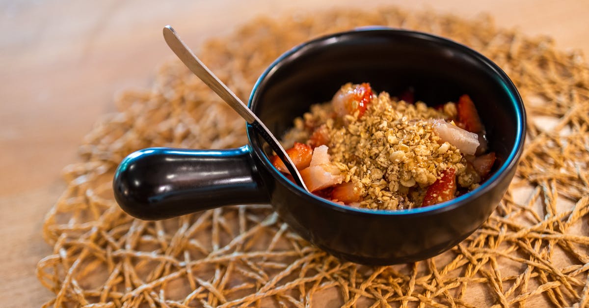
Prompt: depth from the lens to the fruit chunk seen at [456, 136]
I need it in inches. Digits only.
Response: 13.3

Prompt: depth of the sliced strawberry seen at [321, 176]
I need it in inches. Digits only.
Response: 13.0

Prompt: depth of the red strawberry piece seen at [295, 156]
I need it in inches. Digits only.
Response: 13.6

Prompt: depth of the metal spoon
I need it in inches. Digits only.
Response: 12.6

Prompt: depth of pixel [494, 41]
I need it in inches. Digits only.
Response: 17.9

